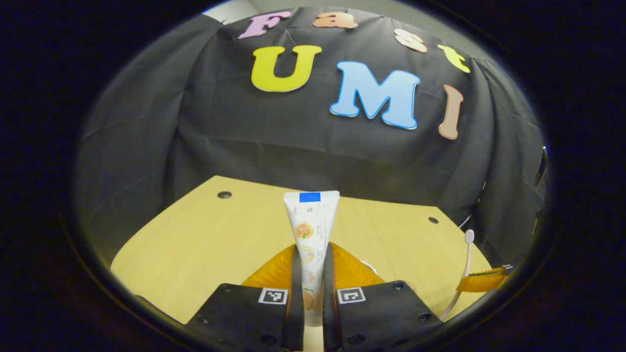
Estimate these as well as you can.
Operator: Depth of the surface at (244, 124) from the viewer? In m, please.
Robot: 0.622 meters.
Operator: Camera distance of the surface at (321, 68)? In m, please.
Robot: 0.488 meters.
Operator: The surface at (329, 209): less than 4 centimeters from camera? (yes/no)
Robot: No.
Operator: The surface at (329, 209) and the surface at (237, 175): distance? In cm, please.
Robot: 72.4 centimeters.
